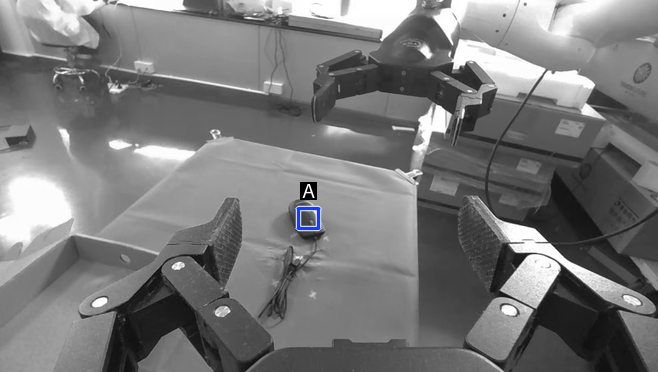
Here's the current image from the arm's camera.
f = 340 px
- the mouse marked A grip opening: 0.06 metres
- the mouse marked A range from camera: 0.70 metres
